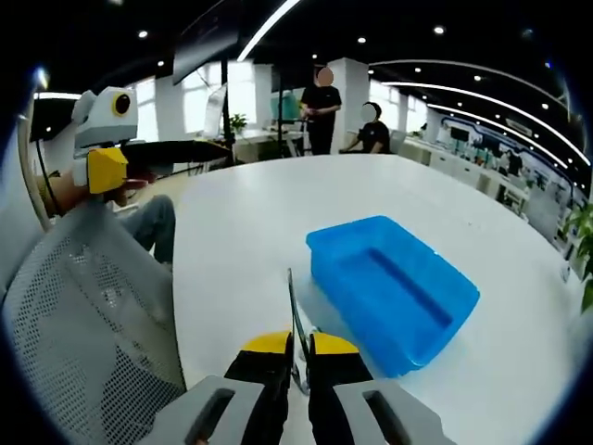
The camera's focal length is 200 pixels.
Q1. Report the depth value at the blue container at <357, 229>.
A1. 235 millimeters

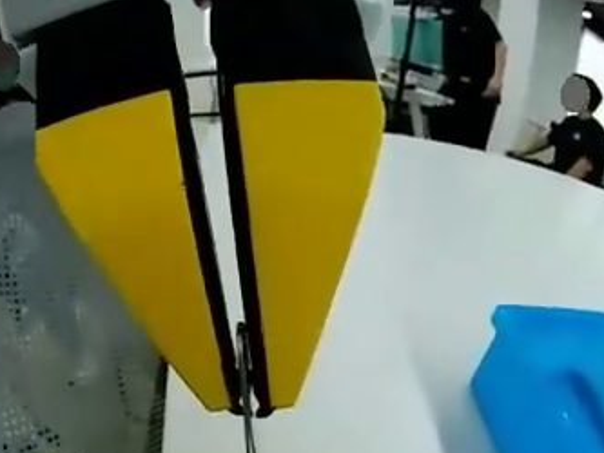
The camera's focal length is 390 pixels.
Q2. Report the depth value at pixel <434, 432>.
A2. 164 millimeters

